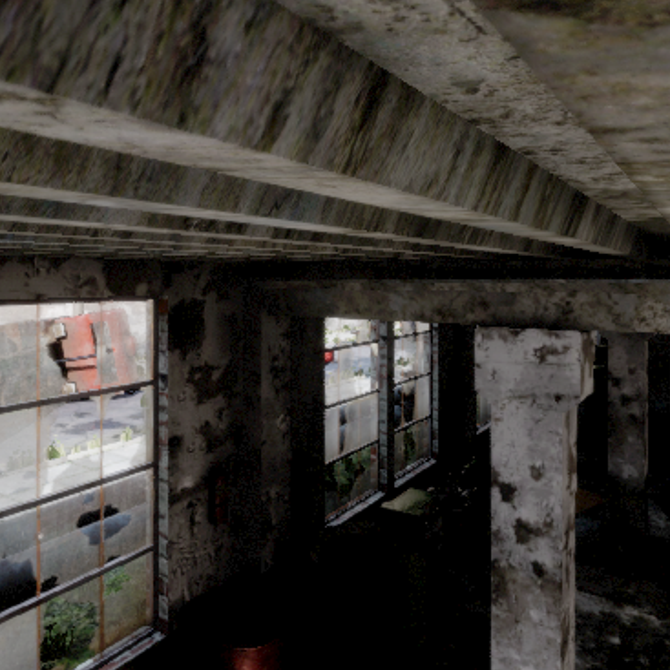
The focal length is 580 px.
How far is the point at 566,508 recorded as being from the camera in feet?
15.8

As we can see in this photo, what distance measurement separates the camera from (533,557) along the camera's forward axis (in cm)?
480

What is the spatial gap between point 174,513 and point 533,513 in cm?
323

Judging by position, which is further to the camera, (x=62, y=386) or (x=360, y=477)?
(x=62, y=386)

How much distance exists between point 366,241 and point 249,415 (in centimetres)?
378

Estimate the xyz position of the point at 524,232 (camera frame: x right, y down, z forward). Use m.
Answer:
(0.68, -0.38, 2.08)

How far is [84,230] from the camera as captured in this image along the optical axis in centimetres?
224

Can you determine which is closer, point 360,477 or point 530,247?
point 530,247

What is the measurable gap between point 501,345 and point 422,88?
4018 mm

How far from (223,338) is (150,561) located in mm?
2190

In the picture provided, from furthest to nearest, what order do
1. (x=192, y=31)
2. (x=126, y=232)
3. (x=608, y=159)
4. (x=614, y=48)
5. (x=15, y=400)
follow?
(x=15, y=400), (x=126, y=232), (x=608, y=159), (x=192, y=31), (x=614, y=48)

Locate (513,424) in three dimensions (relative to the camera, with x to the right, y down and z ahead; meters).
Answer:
(1.44, 0.69, 4.79)

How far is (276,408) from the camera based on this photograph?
256 inches

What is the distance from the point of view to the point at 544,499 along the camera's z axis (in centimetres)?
471

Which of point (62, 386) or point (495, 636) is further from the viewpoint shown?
point (62, 386)

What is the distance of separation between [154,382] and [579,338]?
12.2ft

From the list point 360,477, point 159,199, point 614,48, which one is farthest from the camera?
point 360,477

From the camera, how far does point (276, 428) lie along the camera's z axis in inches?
257

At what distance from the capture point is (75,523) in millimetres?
8312

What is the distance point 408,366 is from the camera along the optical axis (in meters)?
29.8

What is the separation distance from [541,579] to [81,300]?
4311 mm

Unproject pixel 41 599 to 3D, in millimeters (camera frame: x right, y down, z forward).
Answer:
(-2288, 2027, 4770)

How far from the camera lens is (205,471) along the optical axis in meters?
6.00
